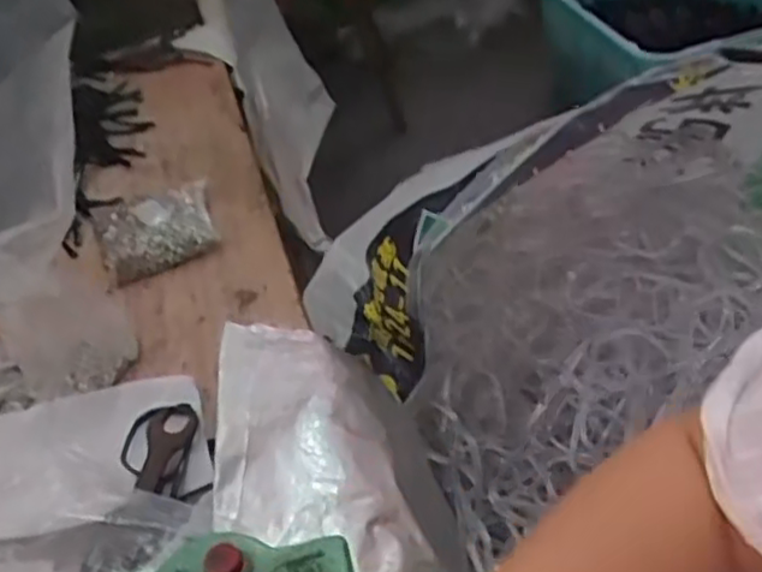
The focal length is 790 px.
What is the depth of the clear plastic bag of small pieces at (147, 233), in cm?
93.0
